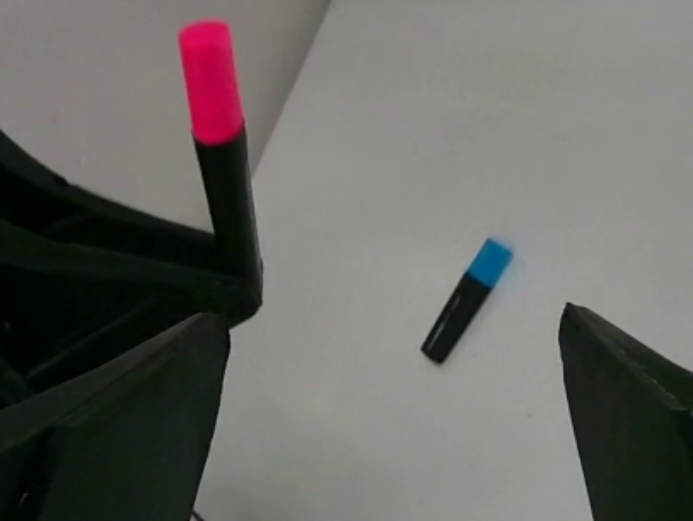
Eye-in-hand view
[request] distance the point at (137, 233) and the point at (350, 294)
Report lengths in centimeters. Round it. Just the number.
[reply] 38
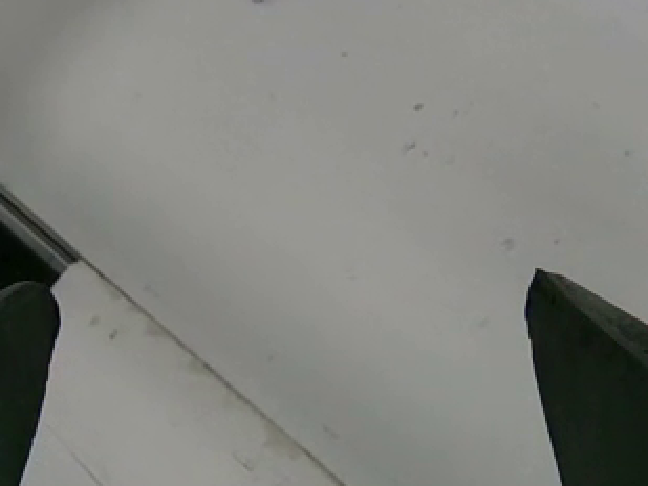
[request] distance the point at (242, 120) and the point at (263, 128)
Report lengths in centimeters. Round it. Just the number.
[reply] 2
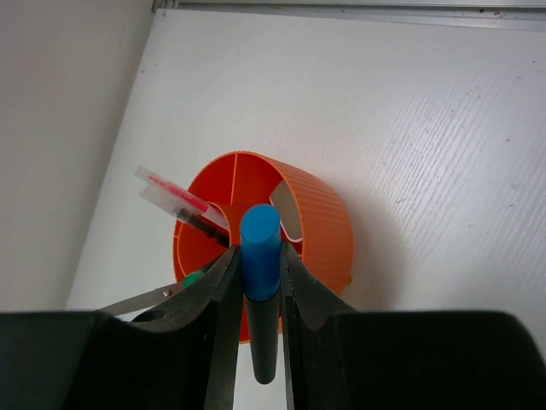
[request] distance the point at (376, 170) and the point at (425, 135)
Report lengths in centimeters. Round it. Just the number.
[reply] 5
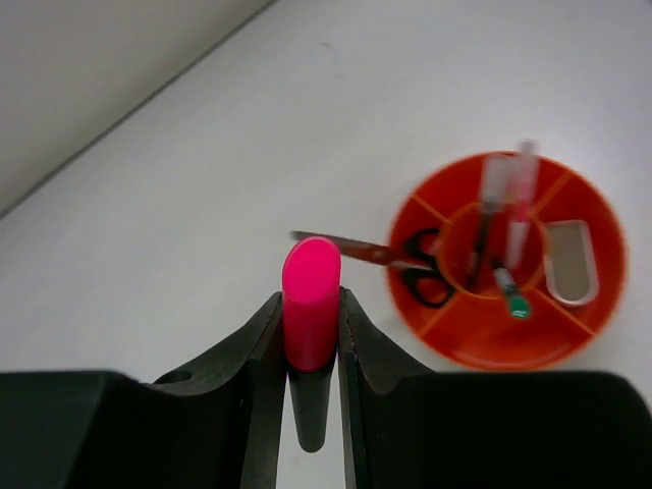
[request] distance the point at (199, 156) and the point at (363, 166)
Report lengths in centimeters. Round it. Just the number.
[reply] 24
